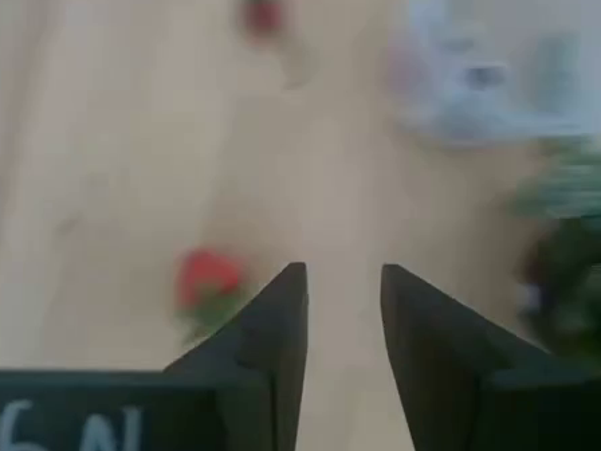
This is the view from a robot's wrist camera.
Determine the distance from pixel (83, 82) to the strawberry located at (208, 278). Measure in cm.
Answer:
11.4 cm
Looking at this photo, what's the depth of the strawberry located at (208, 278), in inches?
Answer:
8.5 in
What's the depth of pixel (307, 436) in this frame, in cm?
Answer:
22.1 cm
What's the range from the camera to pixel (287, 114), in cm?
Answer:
22.7 cm
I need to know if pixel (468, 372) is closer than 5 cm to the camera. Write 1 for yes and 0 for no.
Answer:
0
